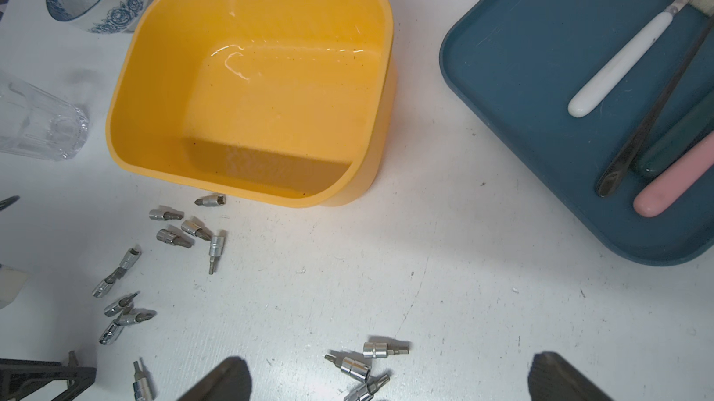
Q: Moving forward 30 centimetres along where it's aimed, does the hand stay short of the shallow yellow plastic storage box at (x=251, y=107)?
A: no
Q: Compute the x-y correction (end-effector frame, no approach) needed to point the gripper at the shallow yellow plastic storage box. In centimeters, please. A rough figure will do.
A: left: 11 centimetres, up: 3 centimetres
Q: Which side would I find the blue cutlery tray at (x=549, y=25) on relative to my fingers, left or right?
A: right
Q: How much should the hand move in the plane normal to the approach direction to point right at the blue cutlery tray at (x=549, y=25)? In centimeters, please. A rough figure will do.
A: right: 14 centimetres, up: 10 centimetres
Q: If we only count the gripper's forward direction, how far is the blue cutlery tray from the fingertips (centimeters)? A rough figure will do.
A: 21 centimetres
